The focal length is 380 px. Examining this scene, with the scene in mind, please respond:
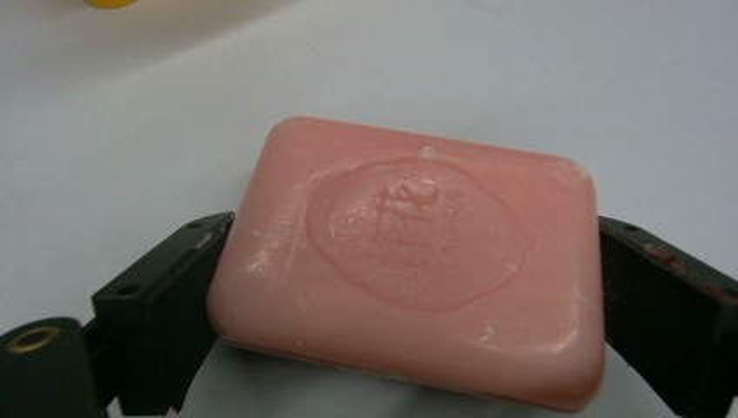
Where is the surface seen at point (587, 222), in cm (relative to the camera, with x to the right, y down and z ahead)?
(4.3, 0.2, 7.4)

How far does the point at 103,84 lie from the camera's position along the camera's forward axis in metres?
0.128

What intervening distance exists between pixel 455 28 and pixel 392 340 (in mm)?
121

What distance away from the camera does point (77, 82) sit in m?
0.128

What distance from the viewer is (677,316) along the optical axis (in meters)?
0.064

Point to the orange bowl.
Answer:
(108, 2)

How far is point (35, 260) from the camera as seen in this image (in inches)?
4.03

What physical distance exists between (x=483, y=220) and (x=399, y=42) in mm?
91

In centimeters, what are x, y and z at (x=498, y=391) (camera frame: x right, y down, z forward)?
(2.2, 3.1, 6.4)

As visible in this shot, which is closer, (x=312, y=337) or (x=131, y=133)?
(x=312, y=337)

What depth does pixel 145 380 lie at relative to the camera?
60 millimetres

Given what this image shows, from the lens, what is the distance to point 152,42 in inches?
5.34

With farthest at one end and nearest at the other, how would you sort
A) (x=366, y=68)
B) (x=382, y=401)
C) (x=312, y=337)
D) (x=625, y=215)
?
(x=366, y=68), (x=625, y=215), (x=382, y=401), (x=312, y=337)

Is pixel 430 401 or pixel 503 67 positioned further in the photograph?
pixel 503 67

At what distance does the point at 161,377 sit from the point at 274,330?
0.062 ft

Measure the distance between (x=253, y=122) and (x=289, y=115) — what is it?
12 mm

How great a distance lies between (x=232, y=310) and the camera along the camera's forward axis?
0.222ft

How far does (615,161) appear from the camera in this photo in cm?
11.8
